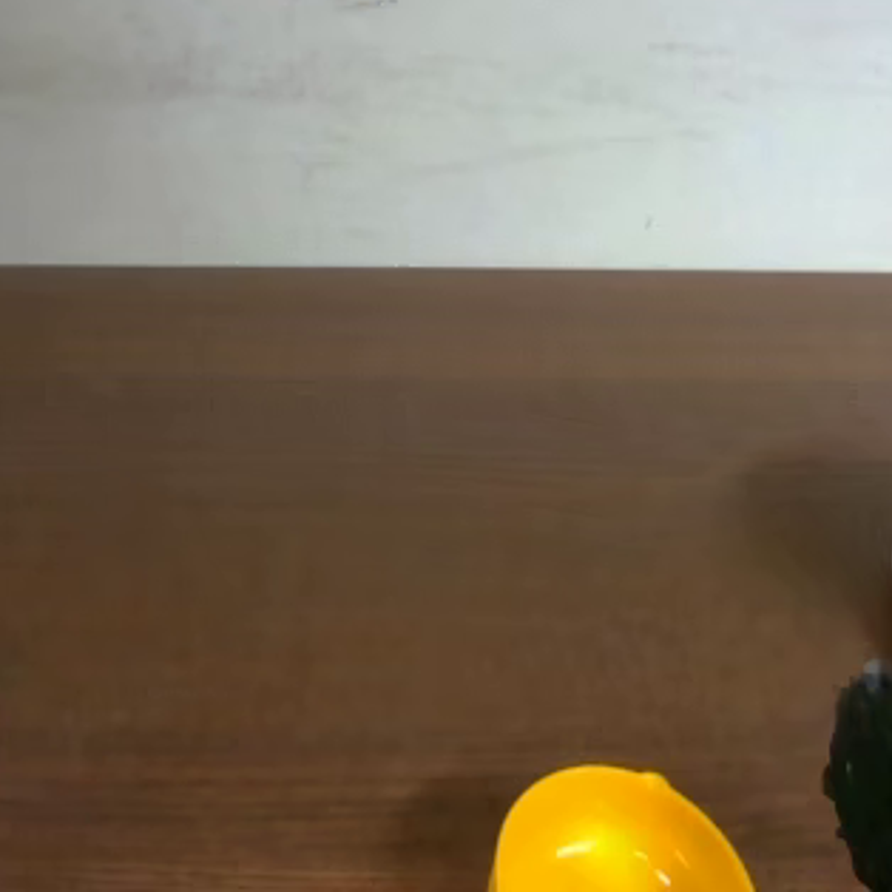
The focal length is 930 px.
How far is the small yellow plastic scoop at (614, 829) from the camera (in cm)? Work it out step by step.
Physical size ≈ 5.7 cm
Edge pixels: (501, 829), (717, 829)
Size in the image = 717 - 501 = 216 px
Depth = focal length × physical size / size in the image = 930 × 5.7 / 216 = 24.5 cm
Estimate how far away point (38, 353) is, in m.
0.527
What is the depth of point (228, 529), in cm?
39.2
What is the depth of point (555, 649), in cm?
33.2
